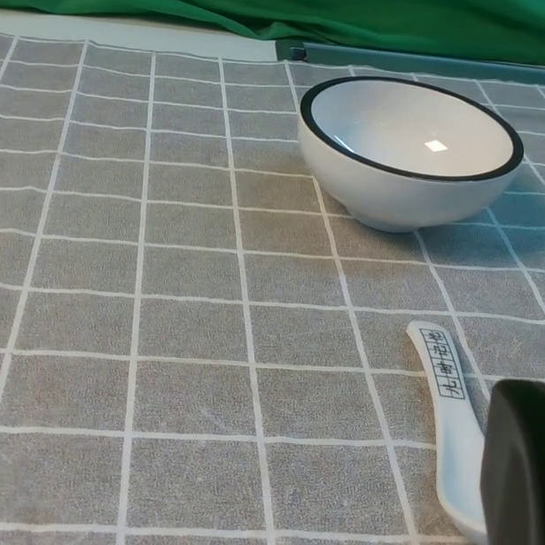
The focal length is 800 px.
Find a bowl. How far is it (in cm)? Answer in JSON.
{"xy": [411, 151], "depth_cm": 44.6}
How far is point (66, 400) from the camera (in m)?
0.30
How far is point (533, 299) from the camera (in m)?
0.39
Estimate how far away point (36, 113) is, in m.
0.48
